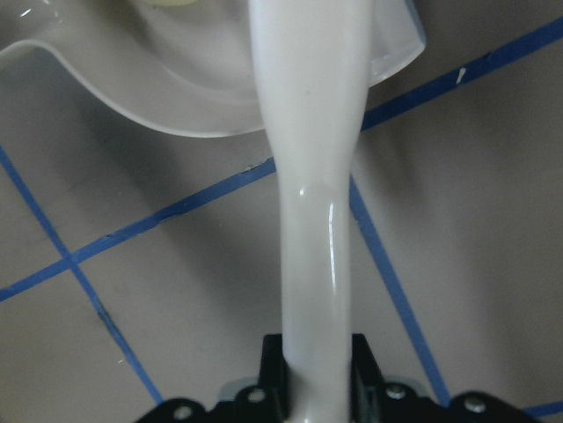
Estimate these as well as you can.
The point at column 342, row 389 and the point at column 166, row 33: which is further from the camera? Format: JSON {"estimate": "point at column 166, row 33"}
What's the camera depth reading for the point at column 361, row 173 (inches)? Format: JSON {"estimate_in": 10.1}
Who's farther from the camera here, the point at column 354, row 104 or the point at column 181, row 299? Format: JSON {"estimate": "point at column 181, row 299"}
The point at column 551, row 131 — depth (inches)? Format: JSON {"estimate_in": 8.9}
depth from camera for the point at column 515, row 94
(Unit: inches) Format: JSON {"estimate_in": 8.8}
